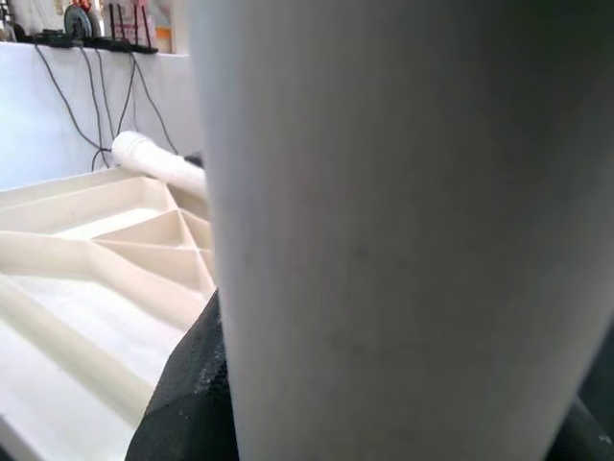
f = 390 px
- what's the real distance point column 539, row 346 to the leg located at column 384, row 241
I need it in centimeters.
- I get 3 centimeters.
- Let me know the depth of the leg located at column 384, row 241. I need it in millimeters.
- The depth is 46 millimeters.
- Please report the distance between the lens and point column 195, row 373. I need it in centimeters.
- Somewhere near 6 centimeters.
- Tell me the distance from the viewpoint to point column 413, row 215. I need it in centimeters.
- 4 centimeters from the camera.
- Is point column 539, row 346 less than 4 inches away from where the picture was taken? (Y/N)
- Y
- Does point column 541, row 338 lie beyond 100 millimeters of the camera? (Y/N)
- N
